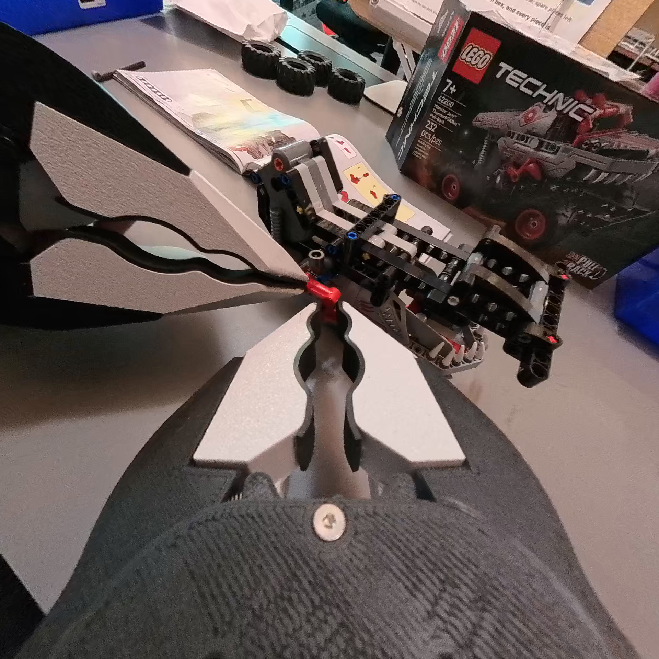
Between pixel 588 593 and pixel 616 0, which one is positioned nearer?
pixel 588 593

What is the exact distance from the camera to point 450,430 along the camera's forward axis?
0.071 m

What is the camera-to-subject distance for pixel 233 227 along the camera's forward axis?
0.110 metres

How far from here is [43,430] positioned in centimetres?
13.1

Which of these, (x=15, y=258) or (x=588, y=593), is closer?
(x=588, y=593)

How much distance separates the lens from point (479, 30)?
240 millimetres

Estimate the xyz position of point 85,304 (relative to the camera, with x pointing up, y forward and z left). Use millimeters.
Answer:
(9, 107, 94)

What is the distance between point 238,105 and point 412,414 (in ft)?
1.347

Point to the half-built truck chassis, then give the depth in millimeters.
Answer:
(410, 264), 139 millimeters

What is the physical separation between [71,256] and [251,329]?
0.099 meters

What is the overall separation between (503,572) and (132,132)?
5.63 inches

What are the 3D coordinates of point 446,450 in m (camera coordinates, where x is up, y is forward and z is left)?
(-0.029, 0.066, -0.028)

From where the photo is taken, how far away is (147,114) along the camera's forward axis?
28.3 centimetres

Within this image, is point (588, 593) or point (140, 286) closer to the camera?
point (588, 593)

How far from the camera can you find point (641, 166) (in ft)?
0.773

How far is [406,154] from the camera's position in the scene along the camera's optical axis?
1.095ft

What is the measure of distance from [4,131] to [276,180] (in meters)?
0.101

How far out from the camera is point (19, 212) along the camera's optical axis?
0.095 metres
